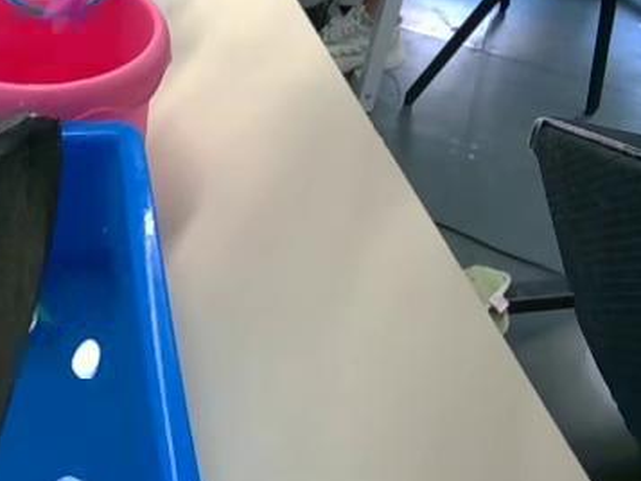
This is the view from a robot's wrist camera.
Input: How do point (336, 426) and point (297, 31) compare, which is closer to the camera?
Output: Between point (336, 426) and point (297, 31), the lens is nearest to point (336, 426).
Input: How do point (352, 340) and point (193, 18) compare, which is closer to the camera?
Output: Between point (352, 340) and point (193, 18), the lens is nearest to point (352, 340).
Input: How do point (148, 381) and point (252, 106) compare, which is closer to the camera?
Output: Between point (148, 381) and point (252, 106), the lens is nearest to point (148, 381).
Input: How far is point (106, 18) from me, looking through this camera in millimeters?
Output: In camera coordinates, point (106, 18) has a depth of 305 mm.
